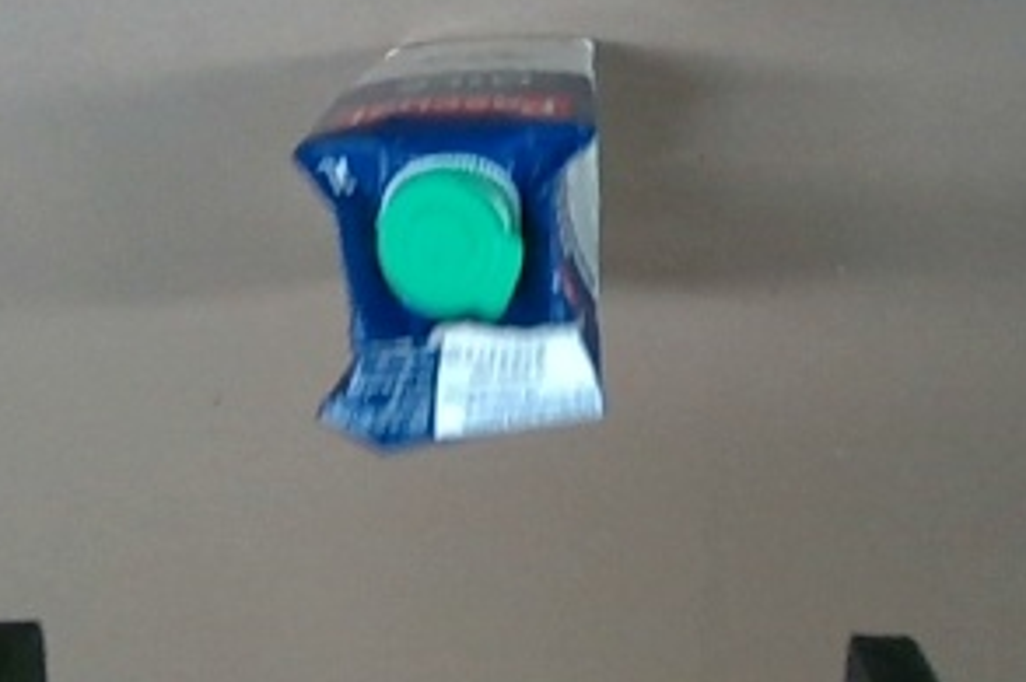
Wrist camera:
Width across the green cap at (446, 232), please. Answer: approximately 32 mm
